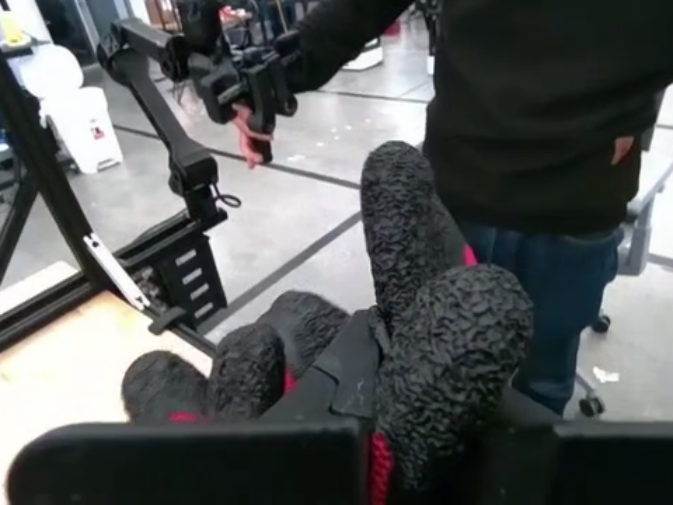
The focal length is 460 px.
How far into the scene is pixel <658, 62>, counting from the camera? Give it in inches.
22.2 in

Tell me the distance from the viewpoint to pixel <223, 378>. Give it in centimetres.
9.6 cm

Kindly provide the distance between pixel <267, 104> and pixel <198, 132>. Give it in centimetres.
410.1 cm

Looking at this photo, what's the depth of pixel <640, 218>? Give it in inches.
43.8 in

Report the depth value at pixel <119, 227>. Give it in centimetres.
291.6 cm

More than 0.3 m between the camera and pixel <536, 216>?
yes

